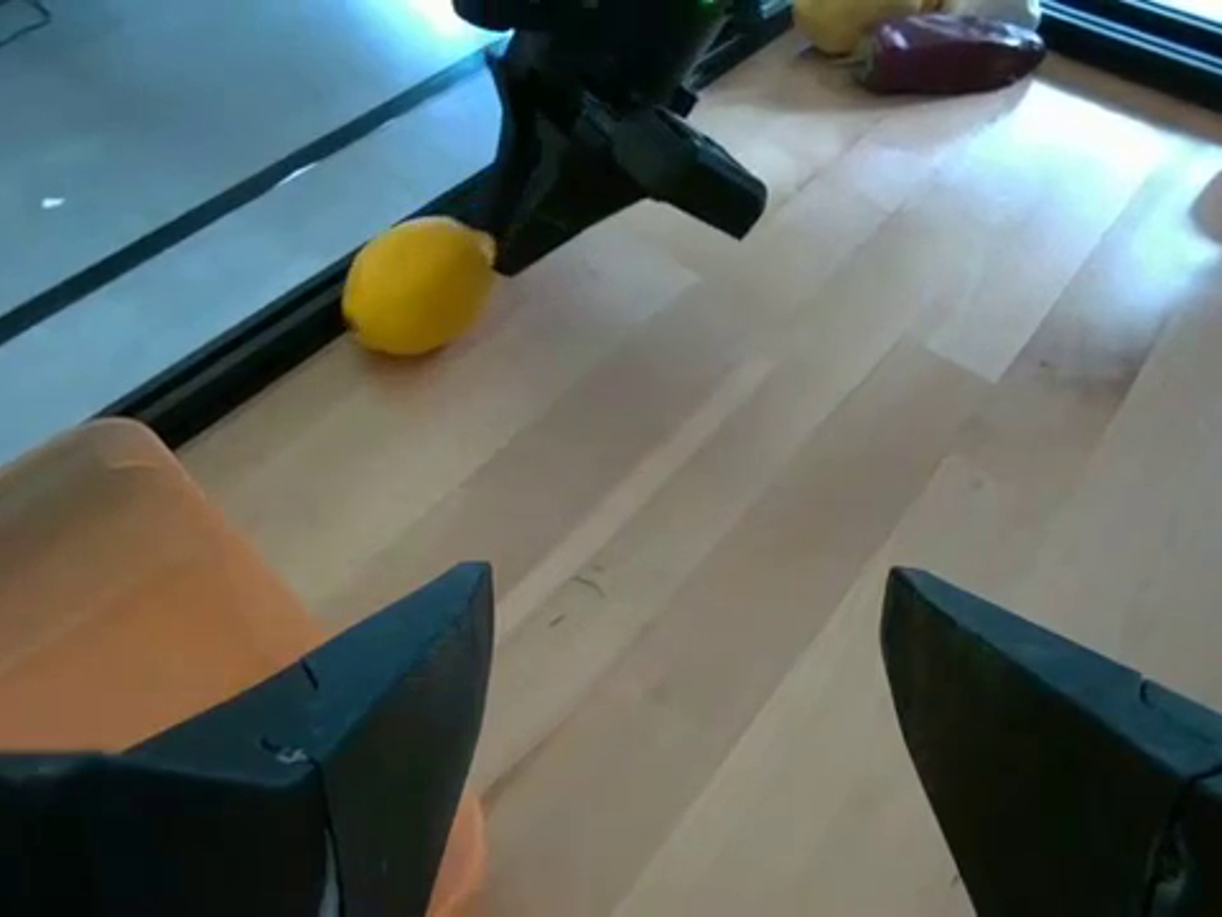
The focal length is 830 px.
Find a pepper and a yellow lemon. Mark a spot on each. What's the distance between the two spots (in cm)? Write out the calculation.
Pepper: at (938, 52), depth ≈ 49.1 cm
Yellow lemon: at (418, 289), depth ≈ 34.8 cm
Offset across the image ≈ 32.9 cm
Depth offset = 49.1 - 34.8 = 14.3 cm
Distance = √(offset across the image² + depth offset²) = √(32.9² + 14.3²) = 35.9 cm
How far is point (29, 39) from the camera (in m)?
2.093
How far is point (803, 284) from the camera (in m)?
0.401
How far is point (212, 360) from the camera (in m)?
0.338
